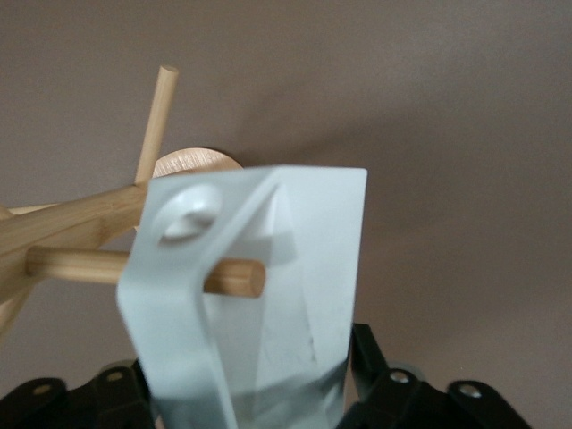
white faceted cup visible? -> Yes
Does this frame include the rack peg? -> Yes
What depth does the camera see pixel (178,255) at? -> 8.7 cm
how far away is pixel (535,371) from the camera in this shot -> 42.7 cm
